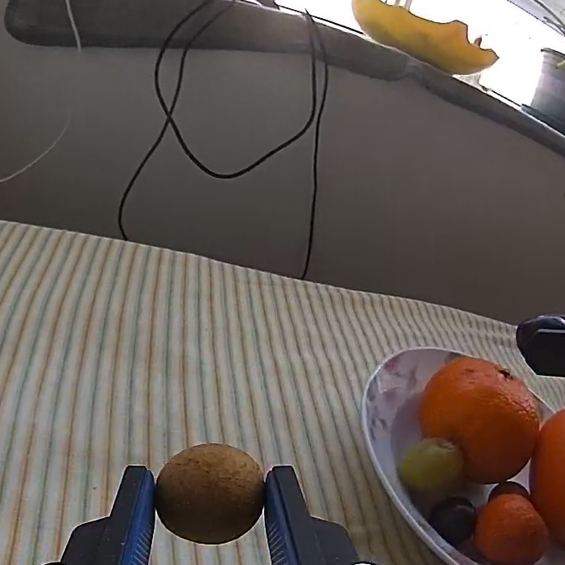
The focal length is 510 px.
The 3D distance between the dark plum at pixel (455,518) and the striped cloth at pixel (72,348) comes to 220 mm.
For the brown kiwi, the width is 24 mm.
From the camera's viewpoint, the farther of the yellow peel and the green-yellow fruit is the yellow peel.
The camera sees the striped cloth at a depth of 275 mm.
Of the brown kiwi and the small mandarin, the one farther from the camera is the small mandarin.
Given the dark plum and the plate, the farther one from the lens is the plate.
